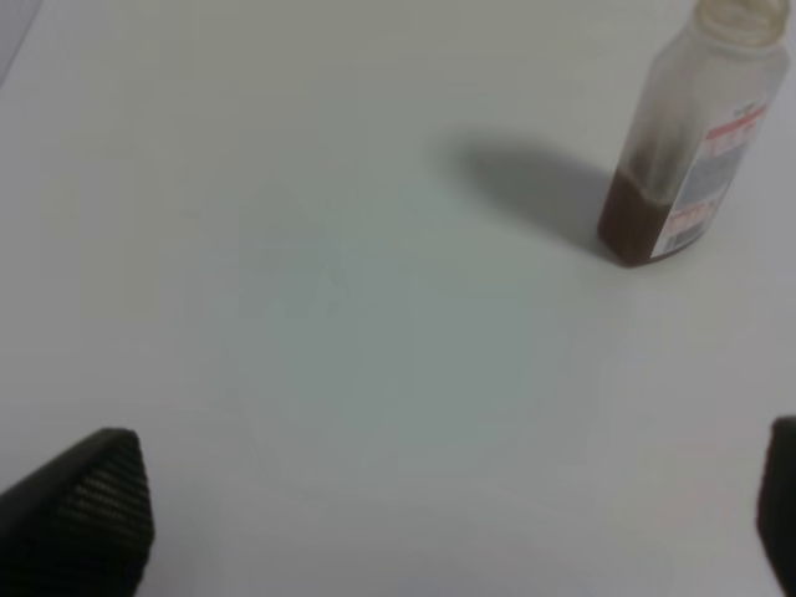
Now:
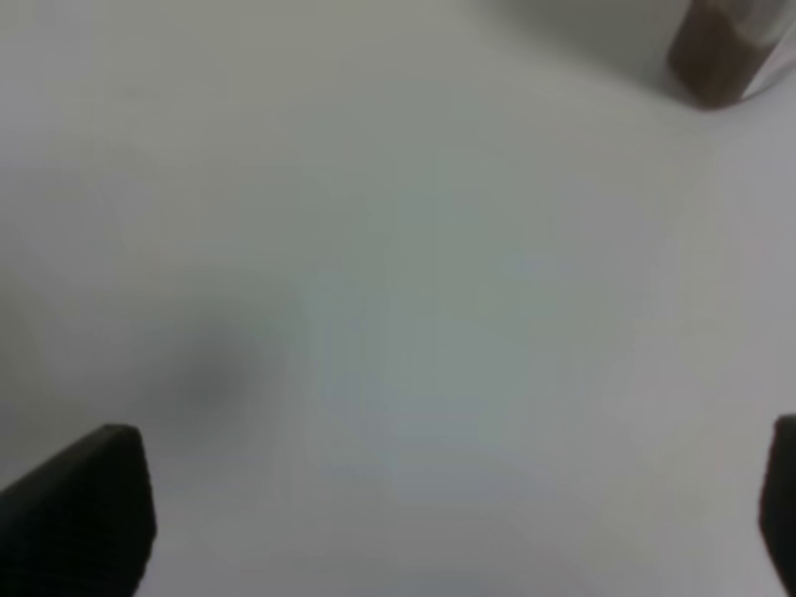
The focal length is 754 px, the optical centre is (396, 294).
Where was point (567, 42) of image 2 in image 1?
[528, 212]
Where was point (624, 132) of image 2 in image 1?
[568, 269]
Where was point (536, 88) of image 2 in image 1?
[505, 237]
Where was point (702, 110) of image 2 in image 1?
[623, 260]
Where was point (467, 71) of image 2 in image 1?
[456, 222]
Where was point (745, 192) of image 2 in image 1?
[656, 313]
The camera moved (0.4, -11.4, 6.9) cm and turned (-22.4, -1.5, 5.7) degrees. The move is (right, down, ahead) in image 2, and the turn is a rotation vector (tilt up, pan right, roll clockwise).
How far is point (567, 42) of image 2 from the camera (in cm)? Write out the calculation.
In image 1: (528, 212)
Lens distortion: small
With the camera's turn undone = (528, 212) rotated by (22.4, 1.5, -5.7) degrees = (542, -135)
Parallax in y = -135 - 42 = -177 px
Pixels from centre = -135 - 294 = -429 px
Depth = (focal length × move down - pixels from centre × move ahead) / parallax = (754 × (-11.4) - (-429) × 6.9) / (-177) = (-8595.6 - (-2960.1)) / (-177) = -5635.5 / (-177) = 31.8 cm
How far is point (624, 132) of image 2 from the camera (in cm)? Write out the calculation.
In image 1: (568, 269)
Lens distortion: small
With the camera's turn undone = (568, 269) rotated by (22.4, 1.5, -5.7) degrees = (588, -68)
Parallax in y = -68 - 132 = -200 px
Pixels from centre = -68 - 294 = -362 px
Depth = (focal length × move down - pixels from centre × move ahead) / parallax = (754 × (-11.4) - (-362) × 6.9) / (-200) = (-8595.6 - (-2497.8)) / (-200) = -6097.8 / (-200) = 30.5 cm
